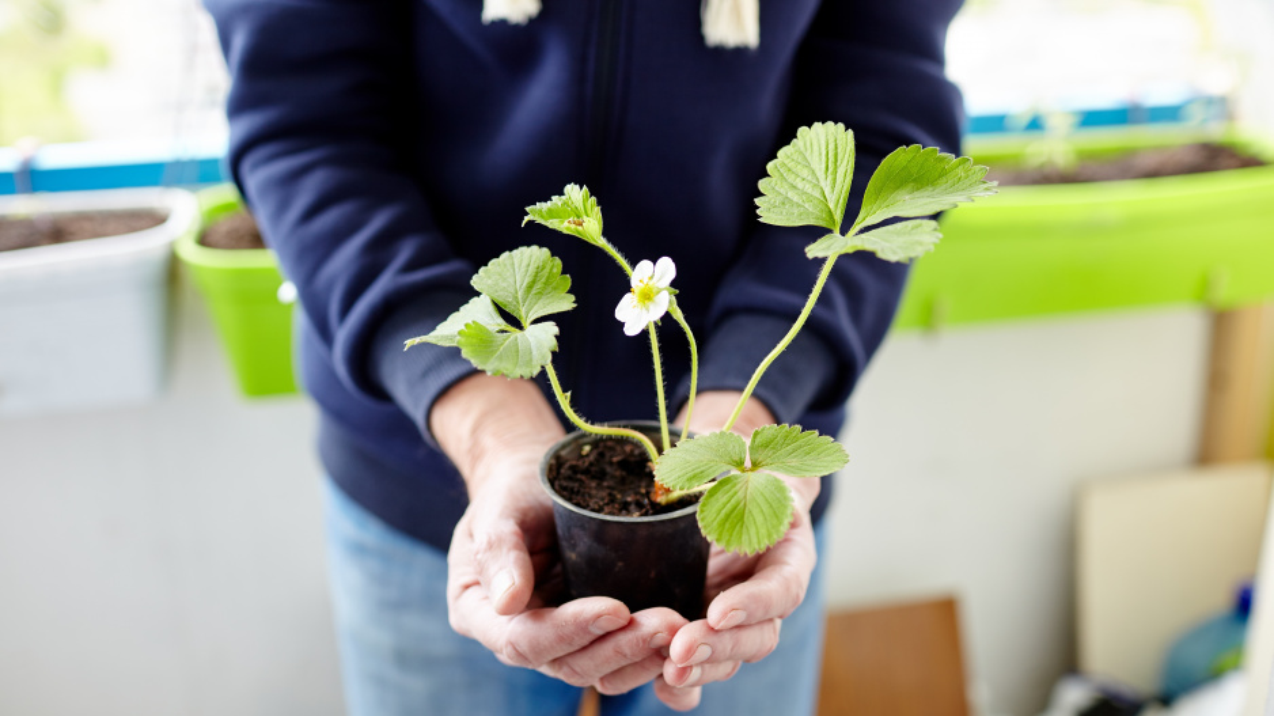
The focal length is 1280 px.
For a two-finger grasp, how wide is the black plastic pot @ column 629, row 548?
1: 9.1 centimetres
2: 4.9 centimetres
1
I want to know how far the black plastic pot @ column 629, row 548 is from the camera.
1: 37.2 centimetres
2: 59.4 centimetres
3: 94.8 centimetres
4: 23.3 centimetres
2
